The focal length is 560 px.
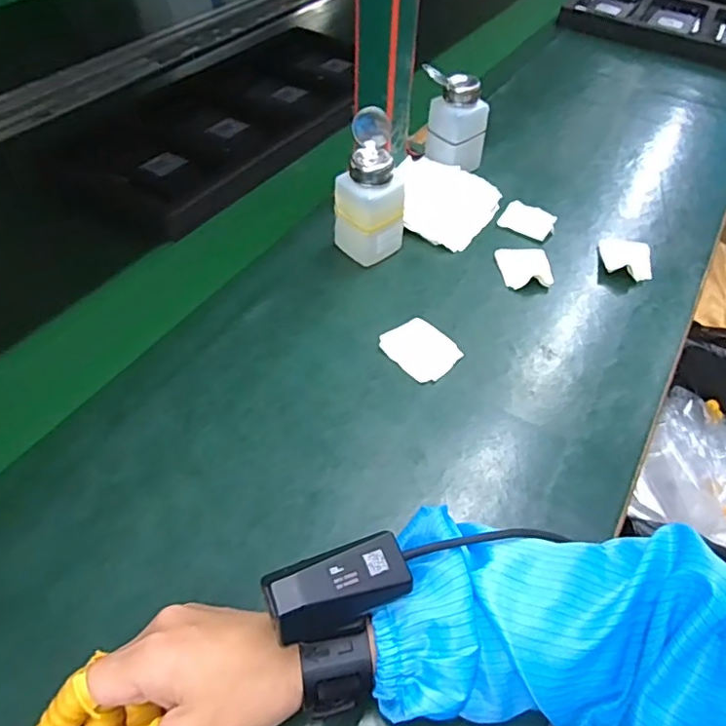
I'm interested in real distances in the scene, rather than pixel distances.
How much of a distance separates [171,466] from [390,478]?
0.514 feet

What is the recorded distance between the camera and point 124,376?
45.8 centimetres

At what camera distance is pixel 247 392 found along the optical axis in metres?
0.448

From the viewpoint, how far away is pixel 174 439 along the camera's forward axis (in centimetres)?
41.8

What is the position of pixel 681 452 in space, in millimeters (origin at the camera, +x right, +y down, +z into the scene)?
(366, 103, 624)

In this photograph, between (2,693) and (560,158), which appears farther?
(560,158)

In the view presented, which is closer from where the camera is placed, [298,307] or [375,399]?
[375,399]

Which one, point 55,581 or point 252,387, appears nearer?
point 55,581

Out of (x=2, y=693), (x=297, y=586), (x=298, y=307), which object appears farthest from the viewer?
(x=298, y=307)

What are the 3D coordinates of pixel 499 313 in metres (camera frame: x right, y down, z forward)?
(0.128, -0.046, 0.518)

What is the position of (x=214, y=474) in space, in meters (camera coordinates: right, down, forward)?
(-0.106, 0.080, 0.403)

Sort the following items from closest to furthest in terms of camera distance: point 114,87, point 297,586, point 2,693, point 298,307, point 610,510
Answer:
point 297,586
point 2,693
point 610,510
point 298,307
point 114,87

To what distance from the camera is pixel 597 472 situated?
414 mm

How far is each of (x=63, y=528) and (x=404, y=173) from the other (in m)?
0.474

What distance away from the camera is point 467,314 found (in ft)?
1.684

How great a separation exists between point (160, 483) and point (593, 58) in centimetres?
89.9

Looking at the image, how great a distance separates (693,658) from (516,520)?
135 mm

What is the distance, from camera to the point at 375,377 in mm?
459

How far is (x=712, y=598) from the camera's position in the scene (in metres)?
0.253

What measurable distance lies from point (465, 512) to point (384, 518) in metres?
0.057

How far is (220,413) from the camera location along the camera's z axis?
43.4cm

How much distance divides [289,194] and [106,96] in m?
0.308

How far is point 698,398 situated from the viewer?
28.33 inches
